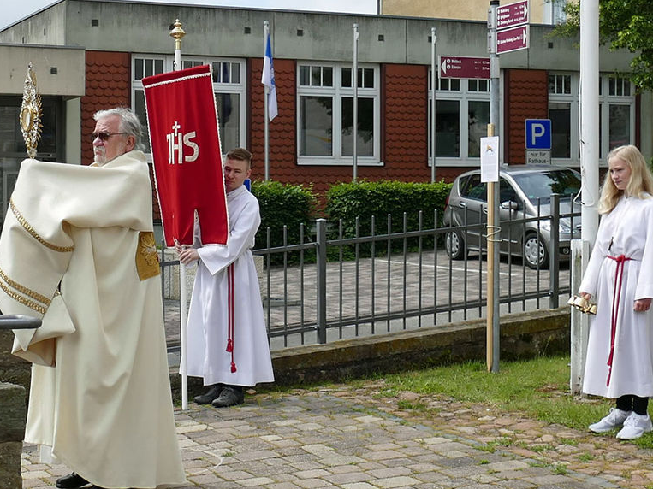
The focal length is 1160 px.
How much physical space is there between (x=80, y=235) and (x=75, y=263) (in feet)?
0.47

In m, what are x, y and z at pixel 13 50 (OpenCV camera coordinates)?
(-5.96, -3.71, 21.93)

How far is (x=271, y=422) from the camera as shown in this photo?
7.74 metres

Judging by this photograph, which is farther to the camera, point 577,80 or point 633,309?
point 577,80

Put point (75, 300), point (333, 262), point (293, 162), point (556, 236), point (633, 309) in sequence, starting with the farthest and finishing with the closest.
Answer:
point (293, 162) > point (333, 262) > point (556, 236) > point (633, 309) > point (75, 300)

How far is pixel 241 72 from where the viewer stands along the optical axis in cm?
2621

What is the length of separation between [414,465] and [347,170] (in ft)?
68.9

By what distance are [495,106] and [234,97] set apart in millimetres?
17262

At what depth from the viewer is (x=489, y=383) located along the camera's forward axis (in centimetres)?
892

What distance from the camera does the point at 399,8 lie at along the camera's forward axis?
3935 cm

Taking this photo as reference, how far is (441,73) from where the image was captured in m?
10.6

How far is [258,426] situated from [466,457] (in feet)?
5.29

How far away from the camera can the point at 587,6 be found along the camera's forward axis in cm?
826

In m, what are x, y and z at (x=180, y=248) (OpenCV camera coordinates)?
(-1.05, 0.03, 8.29)

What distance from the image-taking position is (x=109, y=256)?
5.74 meters

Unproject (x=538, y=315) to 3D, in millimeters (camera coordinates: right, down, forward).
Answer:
(1904, 634, 10395)

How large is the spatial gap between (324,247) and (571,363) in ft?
7.69

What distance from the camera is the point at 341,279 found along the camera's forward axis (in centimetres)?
988

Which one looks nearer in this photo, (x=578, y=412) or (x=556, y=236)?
(x=578, y=412)

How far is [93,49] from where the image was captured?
24662mm

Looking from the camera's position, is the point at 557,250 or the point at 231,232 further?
the point at 557,250

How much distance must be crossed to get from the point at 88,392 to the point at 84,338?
27 centimetres

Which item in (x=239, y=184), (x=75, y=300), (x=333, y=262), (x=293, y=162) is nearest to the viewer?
(x=75, y=300)
